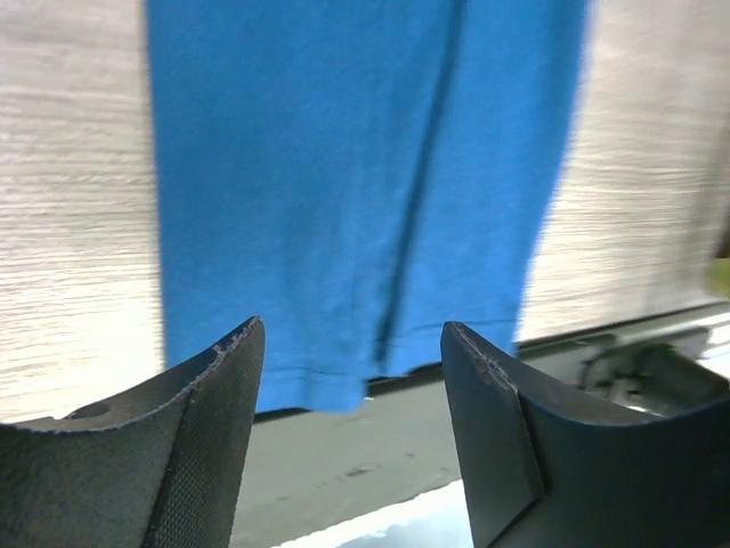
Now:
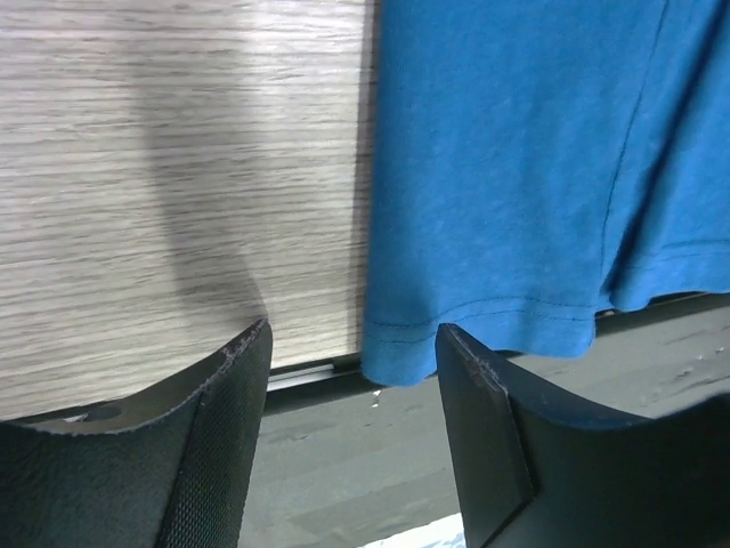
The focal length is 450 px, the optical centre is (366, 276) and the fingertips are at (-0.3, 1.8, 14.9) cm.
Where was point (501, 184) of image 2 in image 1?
[268, 289]
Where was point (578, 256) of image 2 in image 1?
[337, 338]
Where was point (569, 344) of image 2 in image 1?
[341, 402]
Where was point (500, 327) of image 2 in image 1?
[288, 390]
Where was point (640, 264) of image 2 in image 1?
[394, 342]
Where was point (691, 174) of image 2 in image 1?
[424, 279]
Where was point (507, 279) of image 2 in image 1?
[286, 355]
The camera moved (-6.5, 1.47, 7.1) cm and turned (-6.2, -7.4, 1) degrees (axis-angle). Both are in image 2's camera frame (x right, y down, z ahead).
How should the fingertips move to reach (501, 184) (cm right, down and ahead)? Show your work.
Match in image 1: (268, 289)
Lens distortion: small
With the camera's turn undone = (268, 289) rotated by (6.2, 7.4, -1) degrees = (327, 242)
Shift in x = 327 - 501 = -174 px
Pixels from centre = 327 - 366 = -39 px
Depth = (focal length × move right - pixels from centre × move ahead) / shift = (450 × (-6.5) - (-39) × 7.1) / (-174) = (-2925 - (-276.9)) / (-174) = -2648.1 / (-174) = 15.2 cm
Right of the camera = (x - centre x) × depth / focal length = (501 - 366) × 15.2 / 450 = 4.6 cm
Down from the camera = (y - centre y) × depth / focal length = (184 - 276) × 15.2 / 450 = -3.1 cm
Offset = (right, down, depth) - fingertips = (4.6, -3.1, 15.2) - (-0.3, 1.8, 14.9) = (4.9, -4.9, 0.3) cm
Between the fingers? no
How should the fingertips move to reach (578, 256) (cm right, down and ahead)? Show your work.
Match in image 1: (337, 338)
Lens distortion: small
With the camera's turn undone = (337, 338) rotated by (6.2, 7.4, -1) degrees = (396, 289)
Shift in x = 396 - 578 = -182 px
Pixels from centre = 396 - 366 = 30 px
Depth = (focal length × move right - pixels from centre × move ahead) / shift = (450 × (-6.5) - 30 × 7.1) / (-182) = (-2925 - 213) / (-182) = -3138 / (-182) = 17.2 cm
Right of the camera = (x - centre x) × depth / focal length = (578 - 366) × 17.2 / 450 = 8.1 cm
Down from the camera = (y - centre y) × depth / focal length = (256 - 276) × 17.2 / 450 = -0.8 cm
Offset = (right, down, depth) - fingertips = (8.1, -0.8, 17.2) - (-0.3, 1.8, 14.9) = (8.4, -2.6, 2.3) cm
Between the fingers? no
